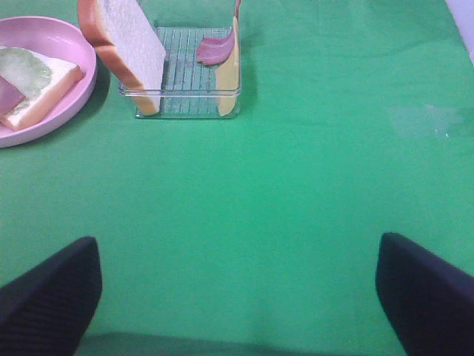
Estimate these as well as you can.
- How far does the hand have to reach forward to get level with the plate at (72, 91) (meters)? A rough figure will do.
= 0.34
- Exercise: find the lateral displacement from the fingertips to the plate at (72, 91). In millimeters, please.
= left: 186
